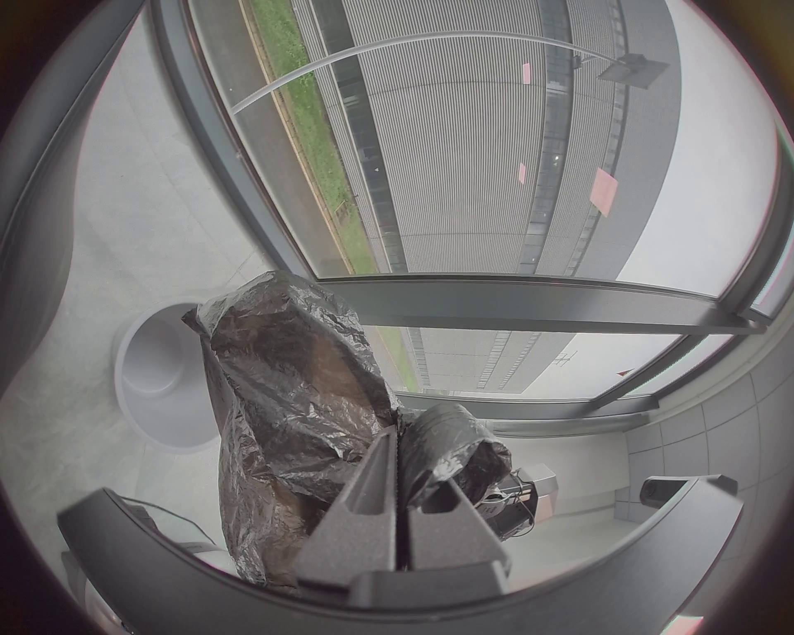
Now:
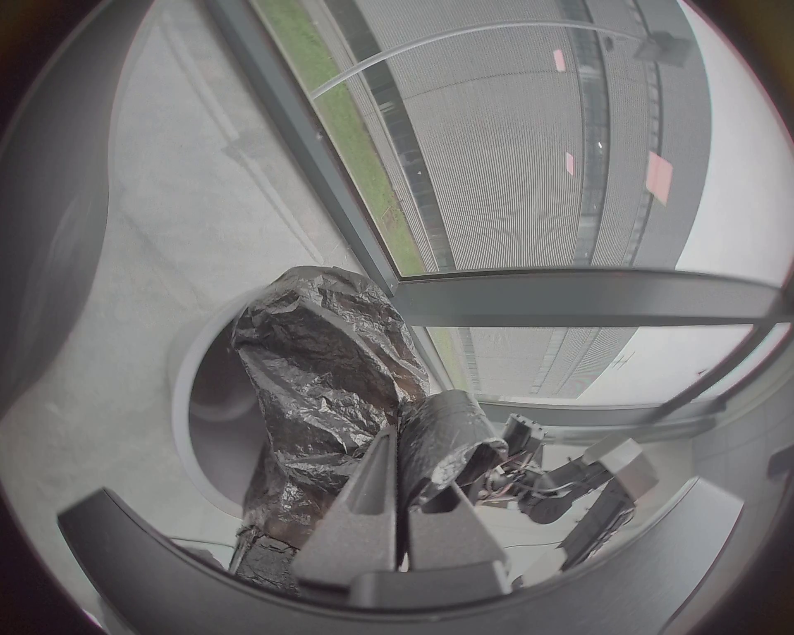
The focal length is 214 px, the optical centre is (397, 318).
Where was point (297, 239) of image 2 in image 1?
[215, 248]
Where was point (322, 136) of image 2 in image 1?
[241, 155]
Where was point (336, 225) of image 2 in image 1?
[253, 233]
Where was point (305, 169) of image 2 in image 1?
[226, 185]
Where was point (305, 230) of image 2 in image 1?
[223, 239]
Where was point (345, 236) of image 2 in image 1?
[262, 243]
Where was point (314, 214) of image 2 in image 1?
[232, 225]
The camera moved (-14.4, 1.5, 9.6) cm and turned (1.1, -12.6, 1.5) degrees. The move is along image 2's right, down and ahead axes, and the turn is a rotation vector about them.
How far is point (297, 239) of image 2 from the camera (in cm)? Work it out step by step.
In image 1: (215, 248)
Lens distortion: too large to triangulate
Estimated depth ~ 42.8 cm
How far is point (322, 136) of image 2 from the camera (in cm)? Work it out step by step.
In image 1: (241, 155)
Lens distortion: too large to triangulate
Estimated depth ~ 39.3 cm
